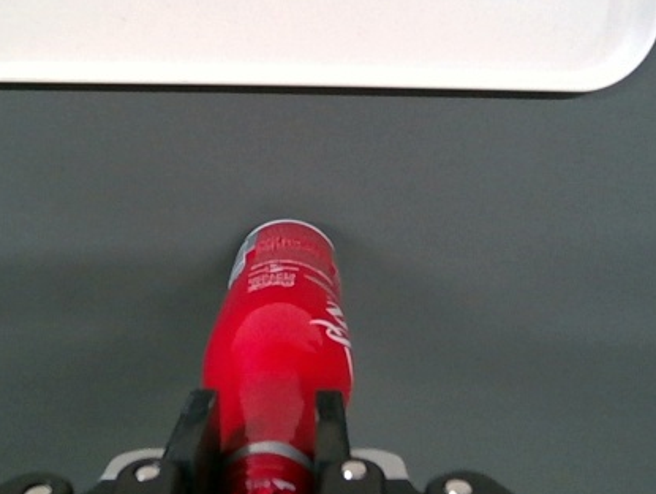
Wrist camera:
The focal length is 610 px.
Depth to the coke bottle at (275, 374), please. Answer in meters. A rough figure will do. Format: JSON
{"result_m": 0.17}
Determine whether the tray at (260, 72) is positioned at a distance of less than 0.7 m from the camera. Format: JSON
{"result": true}
Looking at this photo, what's the depth of the surface at (241, 471), in meters? A rough figure will do. Format: JSON
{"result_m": 0.13}
Compared to the surface at (497, 8), how much farther from the lens is the surface at (462, 461), in meters? A rough figure will do. Format: JSON
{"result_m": 0.08}
Tell which is farther away: the surface at (628, 461) or the surface at (7, 344). Format: JSON
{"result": "surface at (628, 461)"}
Is the separation between the surface at (479, 34) and the camera under 0.13 m? Format: JSON
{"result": false}
What's the distance between the coke bottle at (275, 374) and the surface at (628, 461), in meters? A rough figure will do. Format: JSON
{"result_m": 0.31}
